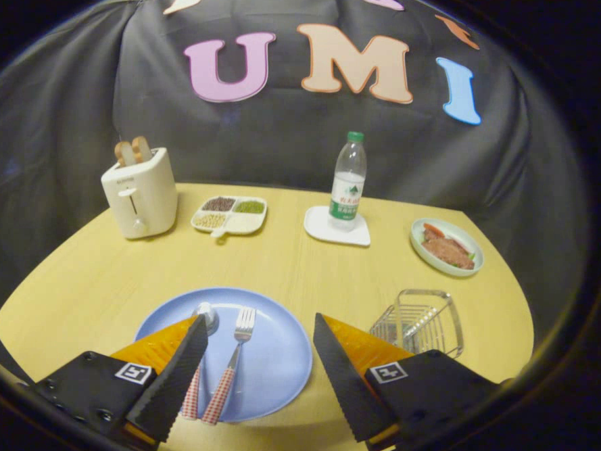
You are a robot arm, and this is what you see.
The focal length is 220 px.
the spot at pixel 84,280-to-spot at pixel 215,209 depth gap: 24.5 centimeters.
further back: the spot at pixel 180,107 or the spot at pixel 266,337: The spot at pixel 180,107.
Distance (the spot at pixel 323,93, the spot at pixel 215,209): 48.8 centimeters.
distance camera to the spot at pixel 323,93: 53.7 centimeters.
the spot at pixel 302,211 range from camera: 55.3 centimeters.
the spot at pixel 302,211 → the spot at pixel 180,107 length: 56.9 centimeters.
